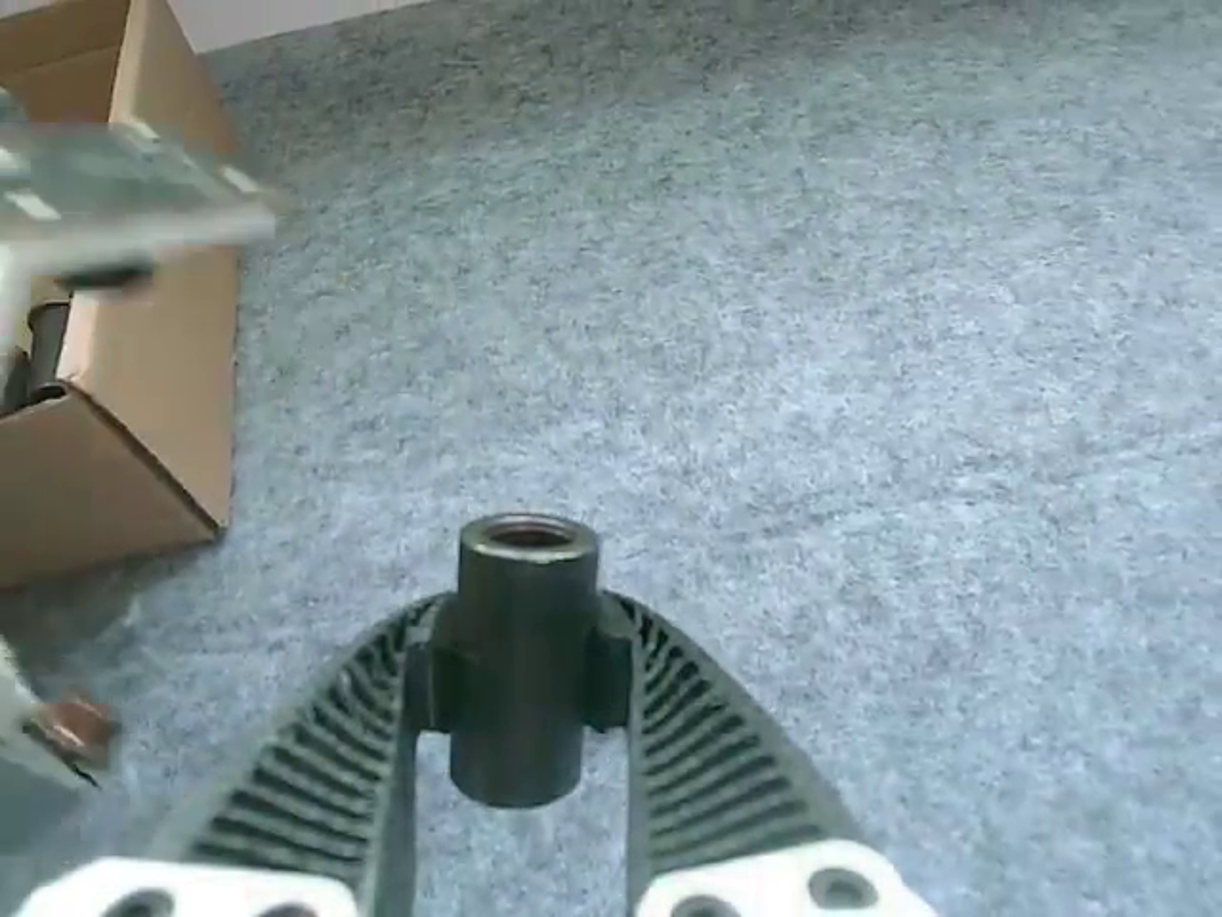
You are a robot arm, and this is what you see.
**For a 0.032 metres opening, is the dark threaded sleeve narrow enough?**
yes

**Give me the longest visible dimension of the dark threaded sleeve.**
around 0.04 metres

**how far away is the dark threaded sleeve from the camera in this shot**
around 0.11 metres

